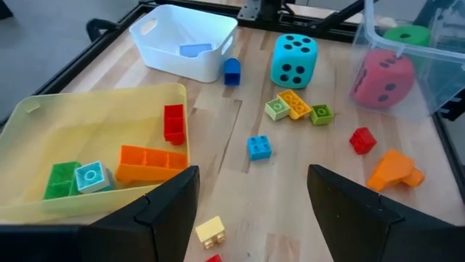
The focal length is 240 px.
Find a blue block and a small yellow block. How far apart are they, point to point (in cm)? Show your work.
Blue block: at (259, 146), depth ≈ 37.5 cm
Small yellow block: at (211, 230), depth ≈ 28.2 cm
Offset across the image ≈ 11.7 cm
Depth offset = 37.5 - 28.2 = 9.3 cm
Distance = √(offset across the image² + depth offset²) = √(11.7² + 9.3²) = 14.9 cm
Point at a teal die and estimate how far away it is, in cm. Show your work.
Location: (296, 47)
Opposite edges: (273, 57), (314, 65)
Span in the image = √((314 - 273)² + (65 - 57)²) = 42 px
Real span ≈ 7.9 cm
Distance from the camera = focal length × real span / span in the image = 240 × 7.9 / 42 = 45.1 cm
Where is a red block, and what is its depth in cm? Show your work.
Location: (362, 140)
Opposite edges: (355, 130), (369, 150)
Span in the image = √((369 - 355)² + (150 - 130)²) = 24 px
Real span ≈ 3.9 cm
Distance from the camera = focal length × real span / span in the image = 240 × 3.9 / 24 = 39.0 cm
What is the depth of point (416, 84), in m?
0.384
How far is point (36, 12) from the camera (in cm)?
257.7
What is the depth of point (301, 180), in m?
0.362
